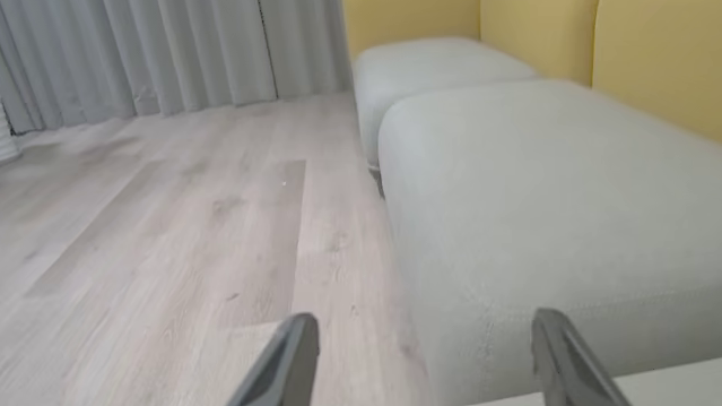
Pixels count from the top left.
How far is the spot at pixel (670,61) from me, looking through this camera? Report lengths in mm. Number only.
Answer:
1141
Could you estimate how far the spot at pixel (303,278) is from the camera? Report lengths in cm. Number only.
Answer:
140.5
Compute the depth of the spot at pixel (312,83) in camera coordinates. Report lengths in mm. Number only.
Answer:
3705
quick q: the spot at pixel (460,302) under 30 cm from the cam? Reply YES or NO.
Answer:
NO
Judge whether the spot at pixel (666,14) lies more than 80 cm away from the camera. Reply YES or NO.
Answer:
YES
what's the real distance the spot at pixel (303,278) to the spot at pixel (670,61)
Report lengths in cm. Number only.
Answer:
97.0
